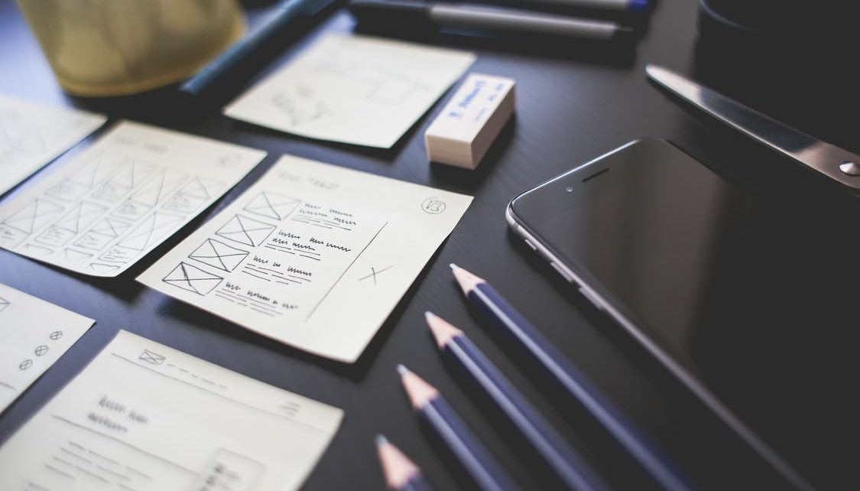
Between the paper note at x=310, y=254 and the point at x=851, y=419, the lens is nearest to the point at x=851, y=419.
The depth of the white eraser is 0.240 m.
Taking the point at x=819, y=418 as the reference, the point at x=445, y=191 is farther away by 0.071 m.
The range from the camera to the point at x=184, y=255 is 0.223 m.
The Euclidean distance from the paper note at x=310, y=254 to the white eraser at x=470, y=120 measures 0.072 m.
